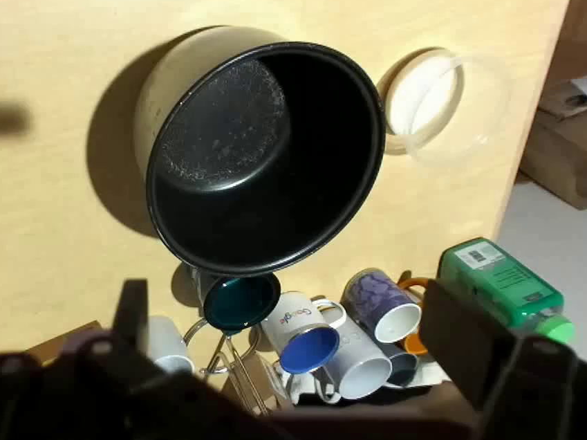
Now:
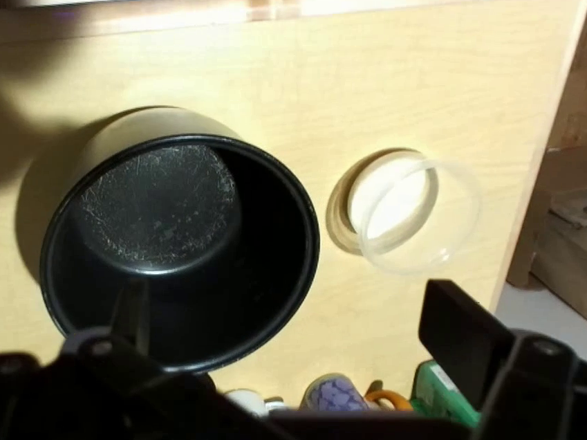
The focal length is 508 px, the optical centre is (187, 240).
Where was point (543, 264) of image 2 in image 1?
[529, 158]
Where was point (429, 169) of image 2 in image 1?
[458, 66]
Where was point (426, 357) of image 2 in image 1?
[450, 244]
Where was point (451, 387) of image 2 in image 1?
[476, 267]
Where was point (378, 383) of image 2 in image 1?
[408, 273]
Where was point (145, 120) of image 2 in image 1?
[216, 38]
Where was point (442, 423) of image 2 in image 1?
on the gripper
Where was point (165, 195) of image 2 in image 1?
[223, 113]
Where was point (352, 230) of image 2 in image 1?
[390, 131]
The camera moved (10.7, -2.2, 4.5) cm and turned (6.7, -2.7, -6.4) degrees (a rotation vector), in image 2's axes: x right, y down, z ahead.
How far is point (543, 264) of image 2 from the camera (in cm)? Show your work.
Match in image 1: (529, 158)
Lens distortion: small
Corrected for the turn = (529, 158) rotated by (-6.7, 2.7, 6.4) degrees = (566, 257)
Parallax in x = 566 - 543 = 23 px
Pixels from centre = 566 - 187 = 379 px
Depth = (focal length * move right - pixels from centre * move ahead) / parallax = (508 * 10.7 - 379 * 4.5) / 23 = (5435.6 - 1705.5) / 23 = 3730.1 / 23 = 162.2 cm
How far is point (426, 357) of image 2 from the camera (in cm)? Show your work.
Match in image 1: (450, 244)
Lens distortion: small
Corrected for the turn = (450, 244) rotated by (-6.7, 2.7, 6.4) degrees = (479, 336)
Parallax in x = 479 - 426 = 53 px
Pixels from centre = 479 - 187 = 292 px
Depth = (focal length * move right - pixels from centre * move ahead) / parallax = (508 * 10.7 - 292 * 4.5) / 53 = (5435.6 - 1314) / 53 = 4121.6 / 53 = 77.8 cm
